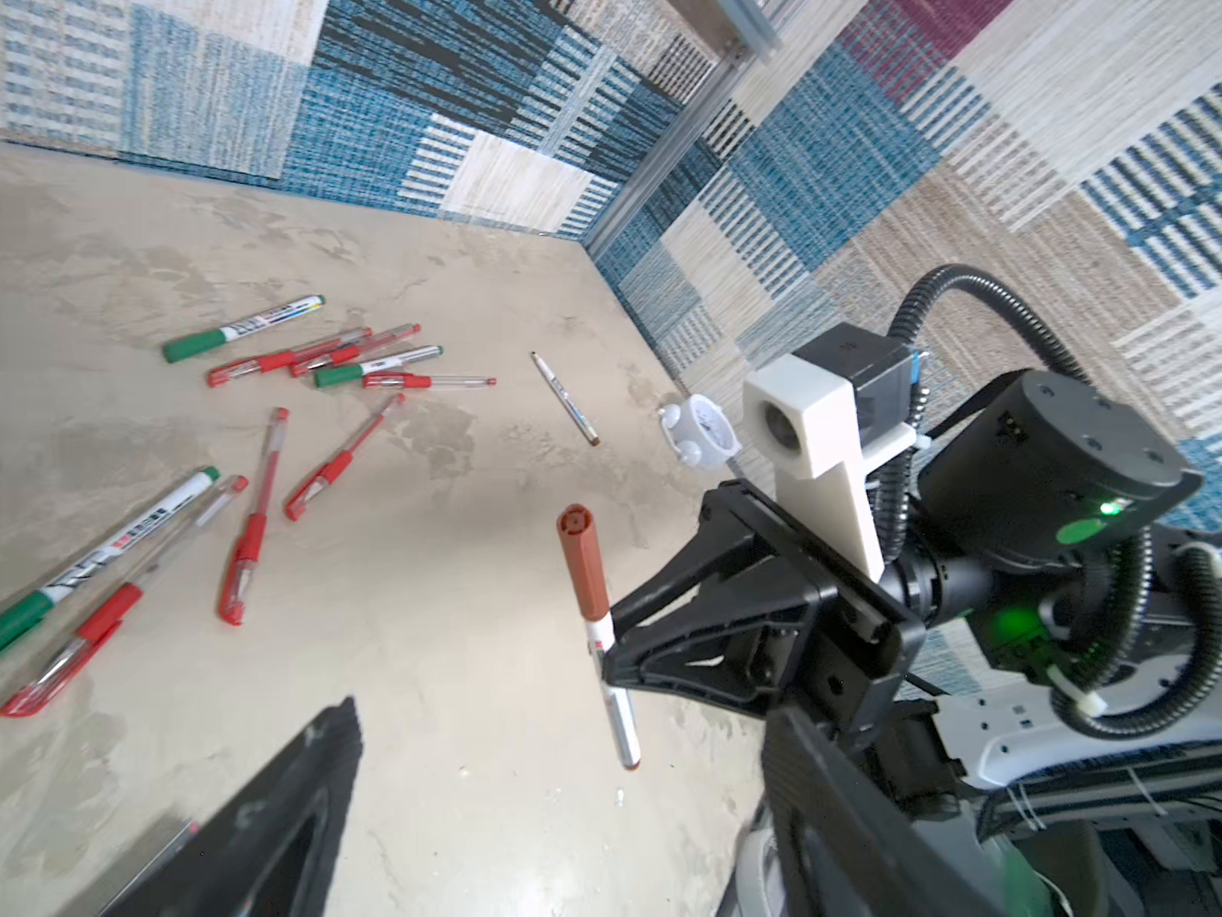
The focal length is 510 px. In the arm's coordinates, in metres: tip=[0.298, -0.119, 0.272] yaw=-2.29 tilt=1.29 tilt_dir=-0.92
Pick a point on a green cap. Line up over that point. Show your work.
Green cap: pixel (204, 341)
Spot straight below the gripper: (245, 884)
Error right in the image: about -0.138 m
Error up in the image: about 0.277 m
Image right, in the arm's axes = (cos(yaw), sin(yaw)) = (cos(-2.29), sin(-2.29)) = (-0.659, -0.752)
Image up, in the arm's axes = (-sin(yaw), cos(yaw)) = (0.752, -0.659)
Move = error right * image right + error up * image up = -0.138 * (-0.659, -0.752) + 0.277 * (0.752, -0.659) = (0.299, -0.079) m
New position = tip + move = (0.298, -0.119) + (0.299, -0.079) = (0.597, -0.198) m
Distance to move = sqrt(0.299^2 + (-0.079)^2) = 0.309 m
Lined up before moving (within 0.02 m)? 0.309 >= 0.02, so no
